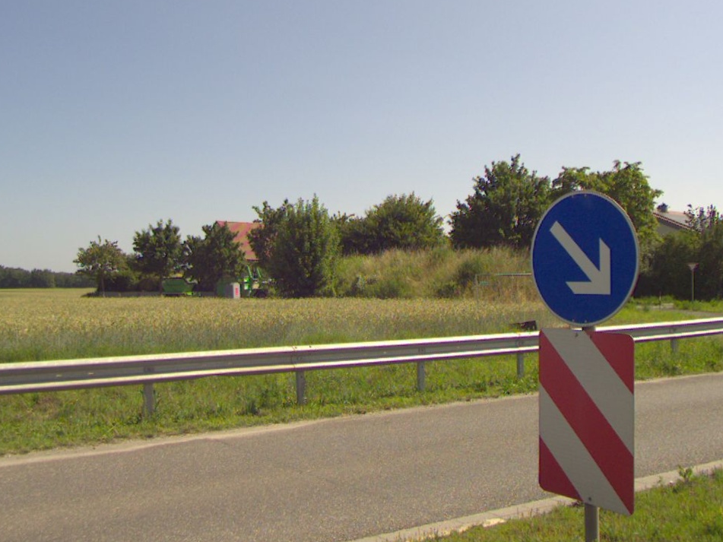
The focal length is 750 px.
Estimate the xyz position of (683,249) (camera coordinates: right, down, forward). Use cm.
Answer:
(2660, -174, 6662)

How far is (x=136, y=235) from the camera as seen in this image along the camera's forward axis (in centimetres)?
7590

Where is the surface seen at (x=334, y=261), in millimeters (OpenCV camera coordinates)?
(-1994, -611, 53793)

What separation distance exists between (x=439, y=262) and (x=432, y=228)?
18577mm

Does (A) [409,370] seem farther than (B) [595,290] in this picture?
Yes

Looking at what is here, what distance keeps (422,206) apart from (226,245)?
2101cm

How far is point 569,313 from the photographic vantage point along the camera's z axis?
3702 millimetres

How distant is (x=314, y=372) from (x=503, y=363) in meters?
2.84

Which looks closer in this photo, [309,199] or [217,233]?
[309,199]

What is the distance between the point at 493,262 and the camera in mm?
39696

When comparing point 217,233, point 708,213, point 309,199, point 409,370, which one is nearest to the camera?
point 409,370

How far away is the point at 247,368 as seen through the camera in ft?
34.8

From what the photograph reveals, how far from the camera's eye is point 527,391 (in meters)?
8.65

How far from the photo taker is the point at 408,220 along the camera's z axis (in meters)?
63.4

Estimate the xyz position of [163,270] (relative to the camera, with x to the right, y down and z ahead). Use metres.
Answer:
(-20.34, -0.07, 75.15)

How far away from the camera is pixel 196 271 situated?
239ft

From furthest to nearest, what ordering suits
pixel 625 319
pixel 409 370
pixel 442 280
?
pixel 442 280
pixel 409 370
pixel 625 319

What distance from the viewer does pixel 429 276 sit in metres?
45.0

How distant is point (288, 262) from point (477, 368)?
143 ft

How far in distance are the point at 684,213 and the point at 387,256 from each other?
1098 inches

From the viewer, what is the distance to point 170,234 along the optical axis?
76.0m

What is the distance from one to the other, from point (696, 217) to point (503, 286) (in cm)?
3482

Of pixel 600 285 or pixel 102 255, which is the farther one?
pixel 102 255
